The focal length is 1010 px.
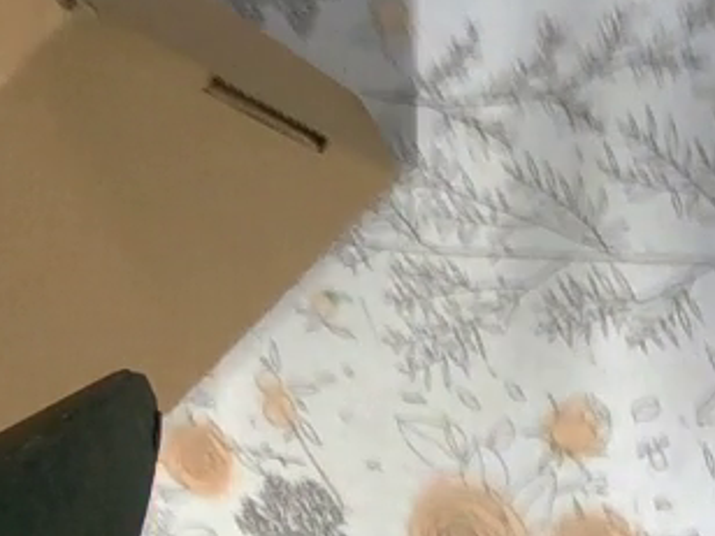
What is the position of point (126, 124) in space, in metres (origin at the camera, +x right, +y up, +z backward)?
(-0.043, 0.027, -0.194)

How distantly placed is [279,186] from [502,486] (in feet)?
0.40

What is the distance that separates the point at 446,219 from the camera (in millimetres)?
299

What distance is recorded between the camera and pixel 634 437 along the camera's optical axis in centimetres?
27.8

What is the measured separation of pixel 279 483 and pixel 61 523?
0.774 feet

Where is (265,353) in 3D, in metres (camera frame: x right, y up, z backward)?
(-0.030, -0.029, -0.342)

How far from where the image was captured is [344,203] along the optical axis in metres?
0.27

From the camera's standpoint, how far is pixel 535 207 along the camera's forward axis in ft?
0.93

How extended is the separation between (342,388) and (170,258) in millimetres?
104

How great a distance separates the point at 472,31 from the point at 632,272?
0.271 ft

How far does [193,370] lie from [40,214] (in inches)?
3.80

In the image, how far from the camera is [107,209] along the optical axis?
212 millimetres

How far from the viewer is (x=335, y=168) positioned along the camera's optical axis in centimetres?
25.1

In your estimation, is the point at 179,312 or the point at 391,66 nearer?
the point at 179,312

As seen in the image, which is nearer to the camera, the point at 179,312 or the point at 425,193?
the point at 179,312

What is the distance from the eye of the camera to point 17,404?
0.25 metres

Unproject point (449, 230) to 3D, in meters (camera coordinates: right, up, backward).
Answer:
(0.028, 0.011, -0.300)

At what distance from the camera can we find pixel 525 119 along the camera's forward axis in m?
0.28

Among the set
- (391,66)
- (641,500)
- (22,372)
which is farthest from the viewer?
(391,66)

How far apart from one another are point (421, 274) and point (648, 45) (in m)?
0.10

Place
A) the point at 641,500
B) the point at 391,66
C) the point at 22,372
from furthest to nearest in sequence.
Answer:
the point at 391,66, the point at 641,500, the point at 22,372

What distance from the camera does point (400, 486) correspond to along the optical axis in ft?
1.05
